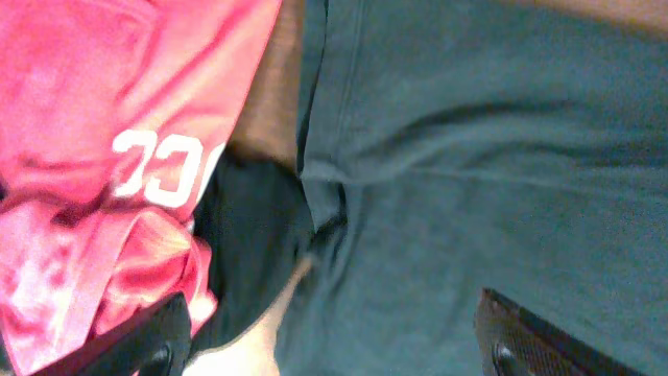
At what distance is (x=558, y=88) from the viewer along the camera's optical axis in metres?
0.248

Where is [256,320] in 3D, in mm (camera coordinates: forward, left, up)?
(297, 69, -116)

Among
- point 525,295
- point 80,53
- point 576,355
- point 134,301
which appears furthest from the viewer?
point 525,295

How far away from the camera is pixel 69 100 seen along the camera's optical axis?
0.753 feet

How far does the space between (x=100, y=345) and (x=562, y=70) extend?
0.301m

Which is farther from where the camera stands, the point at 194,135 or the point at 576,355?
the point at 194,135

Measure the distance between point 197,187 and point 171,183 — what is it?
0.018 metres

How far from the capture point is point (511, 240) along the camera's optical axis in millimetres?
274

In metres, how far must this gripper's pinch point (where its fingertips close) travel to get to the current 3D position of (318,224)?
0.180

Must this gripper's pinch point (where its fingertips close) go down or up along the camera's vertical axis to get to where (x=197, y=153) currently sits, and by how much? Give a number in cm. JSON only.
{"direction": "up", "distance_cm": 6.0}

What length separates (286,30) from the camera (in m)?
0.252

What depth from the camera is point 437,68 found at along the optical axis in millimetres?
251

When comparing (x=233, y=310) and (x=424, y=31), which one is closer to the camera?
(x=424, y=31)

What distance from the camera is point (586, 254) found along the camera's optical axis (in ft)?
0.894

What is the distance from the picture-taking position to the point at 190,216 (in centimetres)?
25.3

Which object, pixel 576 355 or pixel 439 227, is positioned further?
pixel 439 227

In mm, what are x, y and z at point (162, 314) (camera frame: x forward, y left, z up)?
(81, 41, -30)

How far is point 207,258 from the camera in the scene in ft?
0.833

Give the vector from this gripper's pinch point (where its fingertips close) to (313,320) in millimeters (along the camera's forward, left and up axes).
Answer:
(205, 18, -83)

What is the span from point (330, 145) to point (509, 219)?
0.155m

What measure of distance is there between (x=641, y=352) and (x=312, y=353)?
282mm

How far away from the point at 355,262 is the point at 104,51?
0.239 meters

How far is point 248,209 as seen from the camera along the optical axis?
0.868 ft

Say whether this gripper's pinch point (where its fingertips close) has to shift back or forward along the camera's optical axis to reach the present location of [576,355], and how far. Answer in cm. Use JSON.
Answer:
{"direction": "back", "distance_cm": 3.6}

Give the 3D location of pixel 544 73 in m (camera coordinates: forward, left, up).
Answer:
(0.246, -0.153, 0.084)

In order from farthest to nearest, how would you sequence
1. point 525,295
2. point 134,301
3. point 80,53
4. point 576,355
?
1. point 525,295
2. point 134,301
3. point 80,53
4. point 576,355

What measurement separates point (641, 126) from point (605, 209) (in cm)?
6.6
